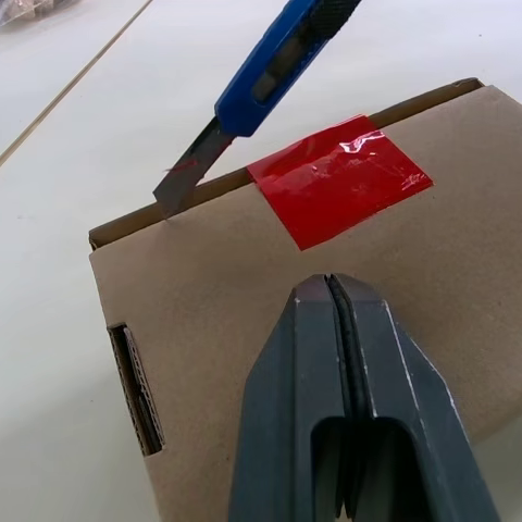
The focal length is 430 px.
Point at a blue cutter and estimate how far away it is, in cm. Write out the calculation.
Pixel: (277, 60)
Endpoints: (231, 80), (269, 112)
Size in pixels = sqrt((269 - 231)**2 + (112 - 80)**2) = 50 px
Actual size ~ 1.3 cm
Depth = focal length * actual size / size in pixels = 430 * 1.3 / 50 = 11.2 cm
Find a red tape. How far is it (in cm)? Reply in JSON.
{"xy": [338, 178], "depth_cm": 12.7}
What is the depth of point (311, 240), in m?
0.118
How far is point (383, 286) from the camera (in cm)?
11.1
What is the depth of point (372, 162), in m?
0.130
